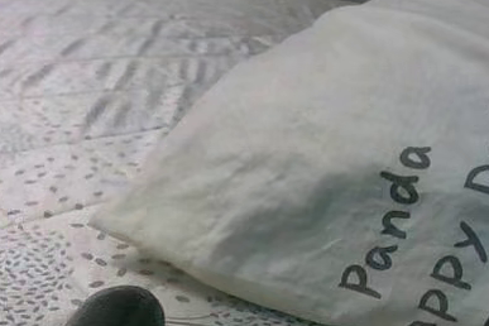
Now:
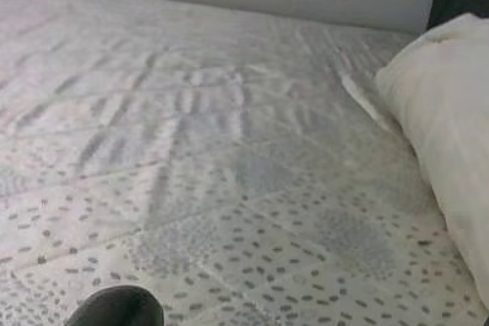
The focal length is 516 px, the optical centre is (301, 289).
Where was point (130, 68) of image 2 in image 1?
[136, 35]
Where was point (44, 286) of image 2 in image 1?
[51, 238]
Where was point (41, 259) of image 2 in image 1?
[47, 213]
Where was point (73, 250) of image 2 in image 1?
[79, 206]
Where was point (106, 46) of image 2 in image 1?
[112, 11]
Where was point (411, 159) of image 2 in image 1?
hidden
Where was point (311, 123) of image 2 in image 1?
hidden
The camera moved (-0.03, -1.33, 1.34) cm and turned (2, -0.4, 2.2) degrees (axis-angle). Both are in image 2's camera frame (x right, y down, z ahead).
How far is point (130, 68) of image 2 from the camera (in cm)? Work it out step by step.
Match in image 1: (136, 35)
Lens distortion: small
With the camera's turn undone = (136, 35) rotated by (-2, 0.4, -2.2) degrees = (133, 64)
Shift in y = 64 − 68 = -4 px, too small to triangulate
Estimated depth ≈ 73.0 cm
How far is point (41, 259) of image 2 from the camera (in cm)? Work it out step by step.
Match in image 1: (47, 213)
Lens distortion: small
With the camera's turn undone = (47, 213) rotated by (-2, 0.4, -2.2) degrees = (50, 241)
Shift in y = 241 − 259 = -18 px
Pixels from centre = 241 − 289 = -48 px
Depth = (focal length × move down − pixels from centre × move ahead) ÷ shift = (516 × (-1.33) − (-48) × 1.34) ÷ (-18) = (-686.28 − (-64.32)) ÷ (-18) = -621.96 ÷ (-18) = 34.6 cm
